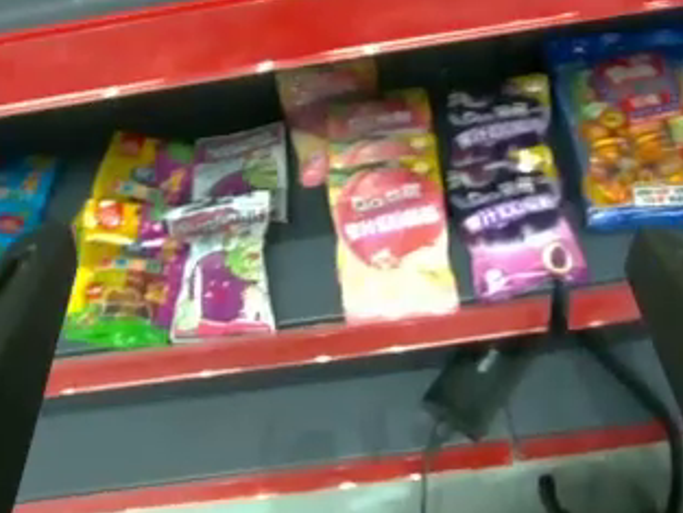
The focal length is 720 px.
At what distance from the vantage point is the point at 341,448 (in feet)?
3.326

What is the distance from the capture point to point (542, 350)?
107.8 cm

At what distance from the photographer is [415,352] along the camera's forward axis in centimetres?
105.9

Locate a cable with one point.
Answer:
(424, 505)

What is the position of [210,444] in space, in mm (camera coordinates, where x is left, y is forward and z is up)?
(191, 1028, -277)

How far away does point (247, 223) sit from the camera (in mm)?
730

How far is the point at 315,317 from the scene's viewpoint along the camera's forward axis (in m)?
0.711

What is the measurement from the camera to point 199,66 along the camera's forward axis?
364mm

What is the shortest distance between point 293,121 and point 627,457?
27.81 inches

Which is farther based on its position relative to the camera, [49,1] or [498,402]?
[498,402]

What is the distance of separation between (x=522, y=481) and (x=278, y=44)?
89.4 cm

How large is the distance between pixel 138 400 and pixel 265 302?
46.5 centimetres

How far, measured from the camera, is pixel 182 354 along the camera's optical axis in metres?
0.716

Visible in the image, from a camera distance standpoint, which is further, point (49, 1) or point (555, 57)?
point (555, 57)

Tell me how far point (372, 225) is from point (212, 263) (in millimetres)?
165

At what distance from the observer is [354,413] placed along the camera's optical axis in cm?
103.2

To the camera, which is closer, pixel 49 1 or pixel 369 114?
pixel 49 1

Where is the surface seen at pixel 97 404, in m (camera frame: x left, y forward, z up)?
(0.374, 1.070, -0.230)
